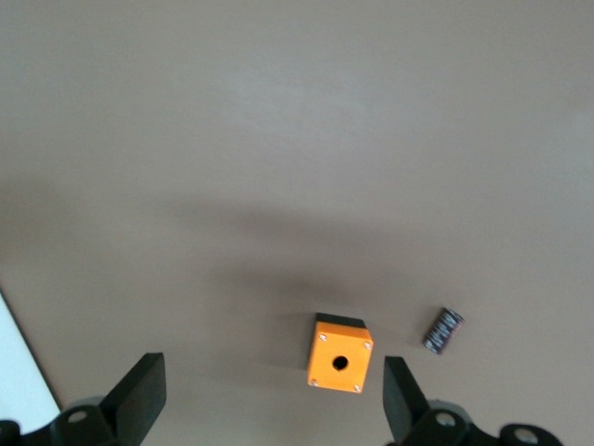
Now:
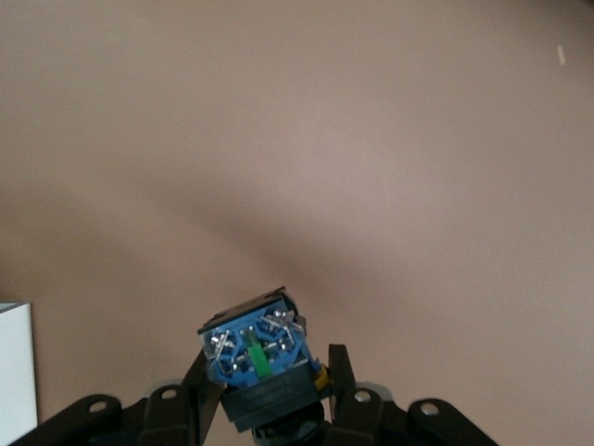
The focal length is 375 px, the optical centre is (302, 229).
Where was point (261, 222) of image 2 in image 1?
[154, 136]
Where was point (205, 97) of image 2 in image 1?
[66, 41]
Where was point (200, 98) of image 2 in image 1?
[61, 45]
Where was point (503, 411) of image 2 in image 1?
[408, 230]
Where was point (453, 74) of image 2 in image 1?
out of view
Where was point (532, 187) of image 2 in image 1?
[367, 29]
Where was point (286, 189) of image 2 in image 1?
[164, 100]
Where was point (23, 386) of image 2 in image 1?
[12, 339]
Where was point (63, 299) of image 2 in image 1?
[17, 259]
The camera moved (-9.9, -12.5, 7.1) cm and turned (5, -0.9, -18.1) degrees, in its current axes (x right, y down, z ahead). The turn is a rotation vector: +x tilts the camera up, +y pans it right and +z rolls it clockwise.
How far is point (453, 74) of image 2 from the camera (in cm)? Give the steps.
Same point in image 1: out of view, so can't triangulate
Estimated depth ~ 40.0 cm
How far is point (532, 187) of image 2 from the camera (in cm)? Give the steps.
Same point in image 1: (367, 29)
Lens distortion: small
Corrected for the turn = (367, 29) rotated by (-5, 0.9, 18.1) degrees = (422, 97)
Disparity in x = 422 - 532 = -110 px
Pixels from centre = 422 - 302 = 120 px
Depth = (focal length * move right - pixels from centre * move ahead) / disparity = (375 * (-9.9) - 120 * 7.1) / (-110) = (-3712.5 - 852) / (-110) = -4564.5 / (-110) = 41.5 cm
